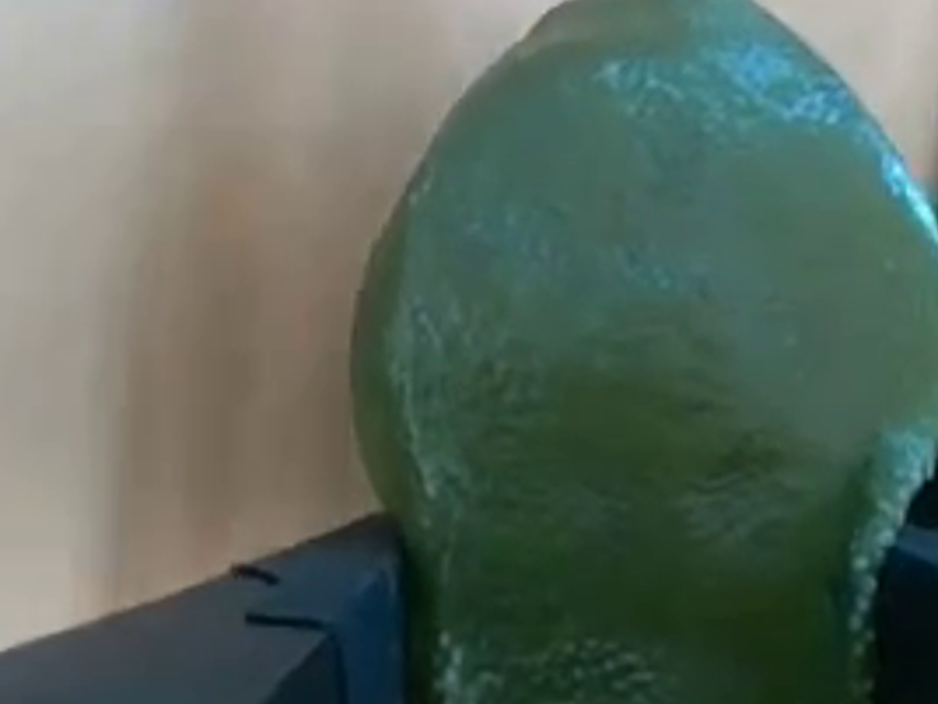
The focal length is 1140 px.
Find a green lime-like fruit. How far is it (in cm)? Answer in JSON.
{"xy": [663, 418], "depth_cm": 8.7}
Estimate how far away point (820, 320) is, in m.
0.088
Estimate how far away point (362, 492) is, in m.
0.129
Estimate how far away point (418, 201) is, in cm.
9.1
